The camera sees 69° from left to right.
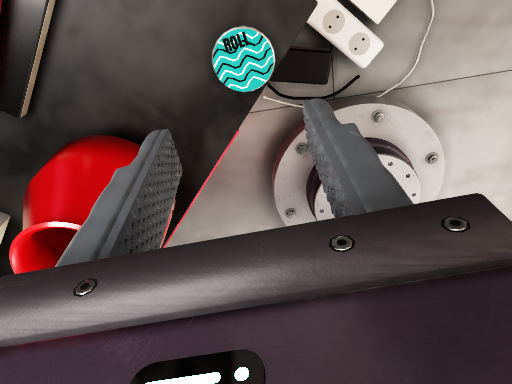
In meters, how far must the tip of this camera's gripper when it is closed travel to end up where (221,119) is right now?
0.099

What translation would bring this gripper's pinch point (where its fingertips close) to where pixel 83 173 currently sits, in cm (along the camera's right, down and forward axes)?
(-9.4, 1.6, 3.5)

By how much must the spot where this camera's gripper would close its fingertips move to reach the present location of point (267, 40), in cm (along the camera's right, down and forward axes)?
(1.6, -7.3, 6.2)

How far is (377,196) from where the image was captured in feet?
0.319

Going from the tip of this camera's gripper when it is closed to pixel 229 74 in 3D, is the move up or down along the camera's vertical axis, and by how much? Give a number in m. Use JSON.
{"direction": "up", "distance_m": 0.054}

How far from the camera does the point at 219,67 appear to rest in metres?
0.252

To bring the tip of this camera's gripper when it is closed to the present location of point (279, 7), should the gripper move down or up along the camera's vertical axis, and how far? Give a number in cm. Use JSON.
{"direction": "up", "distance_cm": 9.2}

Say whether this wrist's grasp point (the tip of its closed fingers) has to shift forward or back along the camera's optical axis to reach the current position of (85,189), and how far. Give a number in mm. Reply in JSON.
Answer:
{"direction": "forward", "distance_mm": 29}

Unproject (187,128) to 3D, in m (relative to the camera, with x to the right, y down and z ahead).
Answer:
(-0.052, -0.048, 0.280)

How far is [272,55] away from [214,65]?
0.040m

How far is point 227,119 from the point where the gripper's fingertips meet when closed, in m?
0.098

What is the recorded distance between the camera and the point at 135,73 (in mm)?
258

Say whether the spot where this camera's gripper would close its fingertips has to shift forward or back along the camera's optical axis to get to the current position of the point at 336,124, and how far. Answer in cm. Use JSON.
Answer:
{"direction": "back", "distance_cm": 4.1}

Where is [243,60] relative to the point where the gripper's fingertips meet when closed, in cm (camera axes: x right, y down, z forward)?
(-0.1, -6.2, 6.7)

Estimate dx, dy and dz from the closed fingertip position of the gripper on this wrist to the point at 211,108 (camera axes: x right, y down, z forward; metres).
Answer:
(-0.025, -0.034, 0.089)

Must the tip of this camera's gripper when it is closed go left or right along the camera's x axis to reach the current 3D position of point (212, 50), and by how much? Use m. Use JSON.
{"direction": "left", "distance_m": 0.021}

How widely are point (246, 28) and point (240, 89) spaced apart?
4.0 centimetres

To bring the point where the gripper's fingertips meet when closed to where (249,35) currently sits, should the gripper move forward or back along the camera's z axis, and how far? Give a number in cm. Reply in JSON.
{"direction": "forward", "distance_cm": 5.9}

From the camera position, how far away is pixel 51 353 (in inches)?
2.34

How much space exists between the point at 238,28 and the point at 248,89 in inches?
1.57
